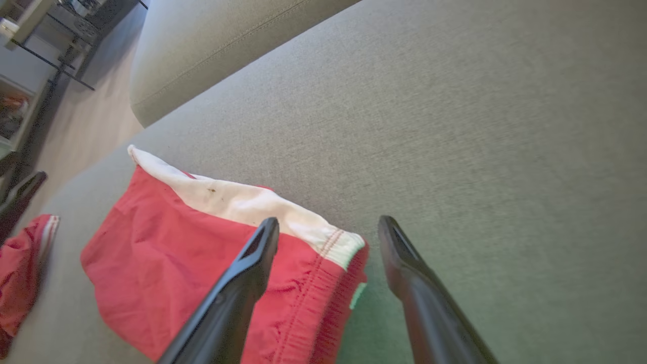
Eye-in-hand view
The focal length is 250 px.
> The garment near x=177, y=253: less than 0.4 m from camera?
yes
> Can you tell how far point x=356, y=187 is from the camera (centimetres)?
18.4 cm
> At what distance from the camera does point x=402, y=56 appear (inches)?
8.3 in
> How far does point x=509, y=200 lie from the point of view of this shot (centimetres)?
14.4 cm
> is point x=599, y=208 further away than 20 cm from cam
no
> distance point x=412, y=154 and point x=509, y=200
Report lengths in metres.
0.065 m
